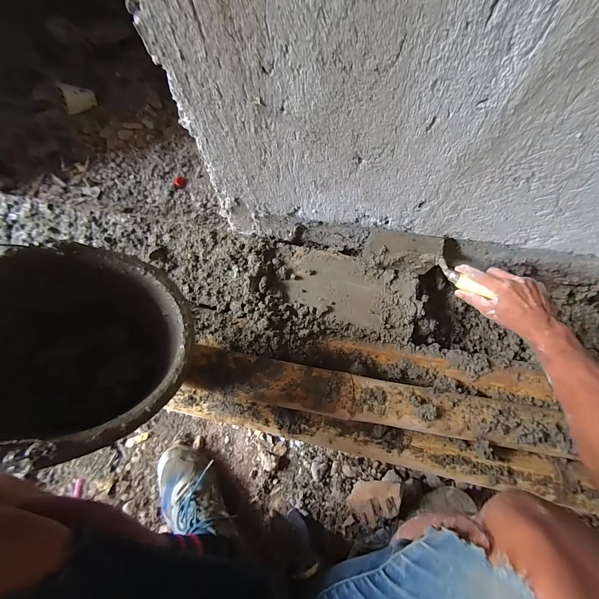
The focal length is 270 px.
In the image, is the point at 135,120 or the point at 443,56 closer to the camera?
the point at 443,56

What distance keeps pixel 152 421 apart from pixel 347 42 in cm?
72.4

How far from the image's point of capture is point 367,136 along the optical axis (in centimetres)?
33.3

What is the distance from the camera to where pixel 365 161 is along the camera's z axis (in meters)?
0.367

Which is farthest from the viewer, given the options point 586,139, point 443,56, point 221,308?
point 221,308

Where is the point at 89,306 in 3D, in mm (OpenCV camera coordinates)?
(-308, 10, 402)

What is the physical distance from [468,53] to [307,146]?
185 millimetres

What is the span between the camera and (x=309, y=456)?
563mm

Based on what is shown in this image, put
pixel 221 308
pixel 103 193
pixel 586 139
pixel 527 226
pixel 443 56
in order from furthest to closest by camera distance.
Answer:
pixel 103 193
pixel 221 308
pixel 527 226
pixel 586 139
pixel 443 56

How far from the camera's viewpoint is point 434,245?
502 mm

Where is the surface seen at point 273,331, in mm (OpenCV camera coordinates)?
(-51, 60, 522)

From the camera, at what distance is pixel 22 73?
87.3 centimetres

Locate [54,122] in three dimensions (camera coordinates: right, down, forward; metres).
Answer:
(-0.765, -0.554, 0.855)

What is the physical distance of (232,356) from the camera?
472 millimetres

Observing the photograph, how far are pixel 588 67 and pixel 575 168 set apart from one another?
124 millimetres

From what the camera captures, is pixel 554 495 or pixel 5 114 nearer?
pixel 554 495

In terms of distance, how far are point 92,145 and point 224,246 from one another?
67.1 cm

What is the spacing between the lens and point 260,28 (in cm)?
25.0

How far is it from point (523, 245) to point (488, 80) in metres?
0.322

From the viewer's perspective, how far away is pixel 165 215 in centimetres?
78.9

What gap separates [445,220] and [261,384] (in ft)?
1.314

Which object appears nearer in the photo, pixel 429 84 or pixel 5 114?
pixel 429 84

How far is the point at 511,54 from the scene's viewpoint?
0.776ft
